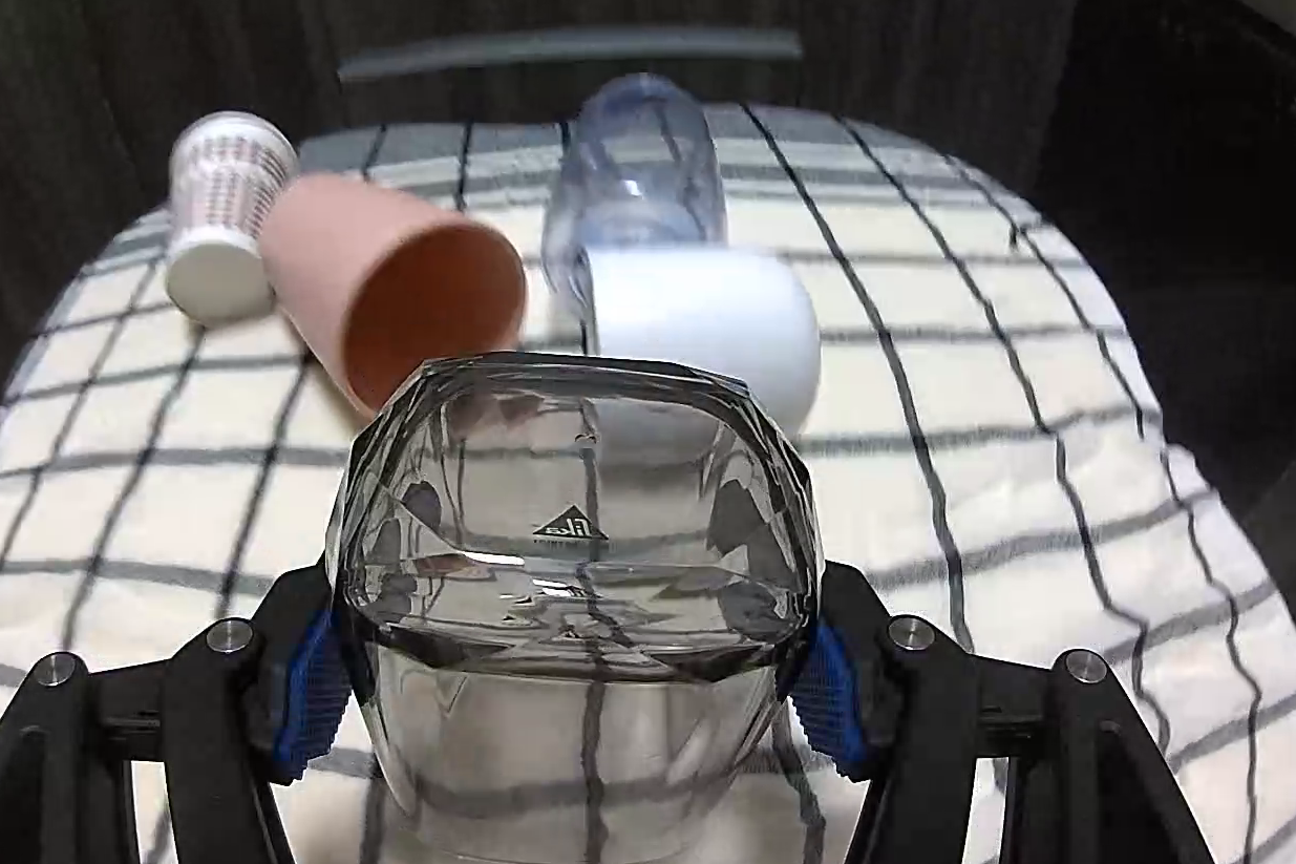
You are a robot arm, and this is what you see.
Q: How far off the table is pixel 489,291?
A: 2.9cm
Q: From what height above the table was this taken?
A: 17.3cm
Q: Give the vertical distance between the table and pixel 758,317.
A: 5.7cm
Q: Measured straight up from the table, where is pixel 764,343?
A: 5.3cm
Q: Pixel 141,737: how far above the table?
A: 10.1cm
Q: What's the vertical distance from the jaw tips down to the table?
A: 5.8cm
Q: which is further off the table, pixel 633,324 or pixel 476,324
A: pixel 633,324
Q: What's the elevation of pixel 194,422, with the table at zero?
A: 0.0cm
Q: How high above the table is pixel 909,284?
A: 0.0cm
